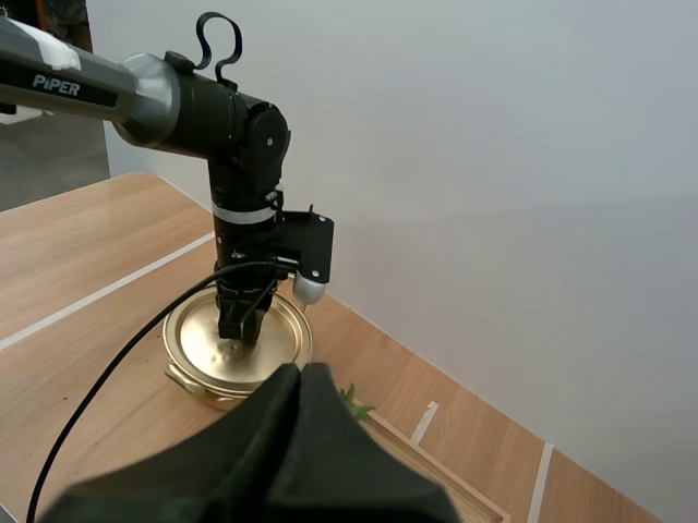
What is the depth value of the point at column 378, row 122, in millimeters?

512 mm

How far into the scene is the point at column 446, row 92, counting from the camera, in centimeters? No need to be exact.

45 cm

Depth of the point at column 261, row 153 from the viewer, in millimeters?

336 mm

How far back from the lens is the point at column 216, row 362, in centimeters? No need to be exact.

46 cm

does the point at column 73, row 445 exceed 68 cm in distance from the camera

no

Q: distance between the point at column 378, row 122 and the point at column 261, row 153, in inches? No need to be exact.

9 in

